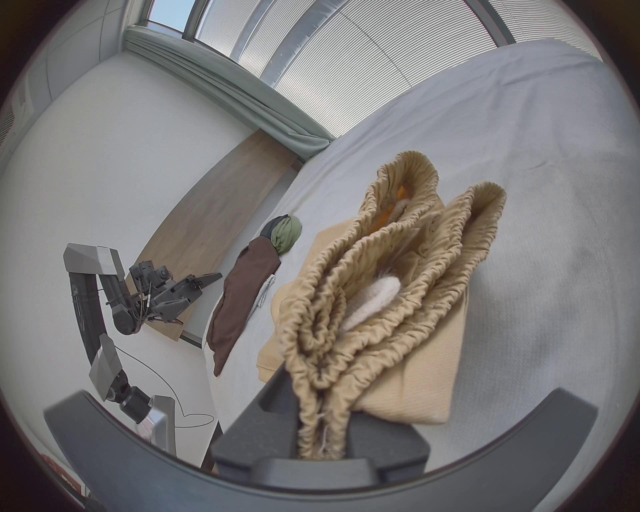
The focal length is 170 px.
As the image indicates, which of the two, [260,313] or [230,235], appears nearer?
[260,313]

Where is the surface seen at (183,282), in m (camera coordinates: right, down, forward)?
(-0.265, 0.051, 0.283)

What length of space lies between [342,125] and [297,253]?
1136 mm

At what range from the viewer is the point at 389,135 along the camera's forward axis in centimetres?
39.5

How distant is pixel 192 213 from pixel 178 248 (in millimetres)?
214

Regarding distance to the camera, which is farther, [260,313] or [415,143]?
[260,313]

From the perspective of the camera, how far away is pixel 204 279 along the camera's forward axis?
30.6 cm

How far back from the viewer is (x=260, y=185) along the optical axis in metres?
1.089

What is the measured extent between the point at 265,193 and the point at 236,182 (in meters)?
0.204

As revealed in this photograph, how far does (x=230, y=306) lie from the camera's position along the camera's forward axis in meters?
0.442

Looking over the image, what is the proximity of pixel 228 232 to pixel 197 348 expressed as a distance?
66.4 centimetres

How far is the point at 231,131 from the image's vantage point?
1036mm

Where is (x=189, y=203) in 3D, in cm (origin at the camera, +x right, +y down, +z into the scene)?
(-73.2, -29.9, 81.4)

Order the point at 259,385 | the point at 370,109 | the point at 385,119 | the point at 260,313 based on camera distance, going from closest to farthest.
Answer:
the point at 259,385 → the point at 260,313 → the point at 385,119 → the point at 370,109

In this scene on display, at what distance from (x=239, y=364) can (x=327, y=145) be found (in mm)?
1290

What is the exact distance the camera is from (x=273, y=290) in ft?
1.294

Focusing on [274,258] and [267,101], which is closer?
[274,258]

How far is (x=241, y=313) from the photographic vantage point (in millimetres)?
406

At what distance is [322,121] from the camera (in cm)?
104.5

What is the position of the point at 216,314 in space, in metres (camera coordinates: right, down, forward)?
(-0.332, 0.186, 0.492)

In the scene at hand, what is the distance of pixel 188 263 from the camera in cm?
77.2

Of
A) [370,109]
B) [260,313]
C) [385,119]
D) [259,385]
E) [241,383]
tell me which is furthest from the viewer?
[370,109]

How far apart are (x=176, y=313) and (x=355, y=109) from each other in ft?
4.418
